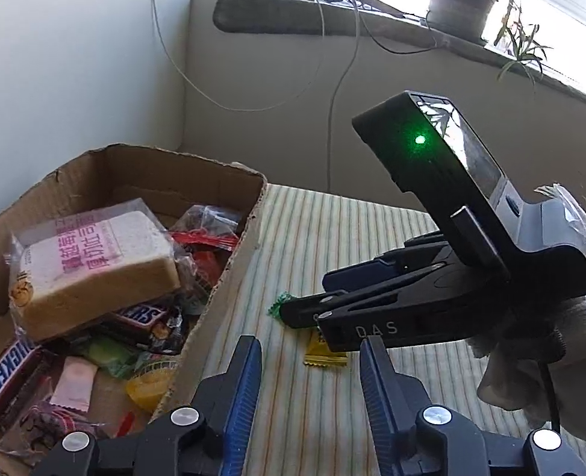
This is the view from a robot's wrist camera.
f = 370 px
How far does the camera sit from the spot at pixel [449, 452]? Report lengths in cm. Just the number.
6.0
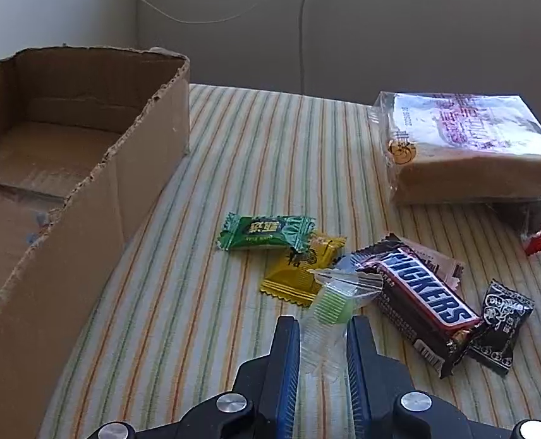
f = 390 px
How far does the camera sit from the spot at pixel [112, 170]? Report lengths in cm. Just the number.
14.5
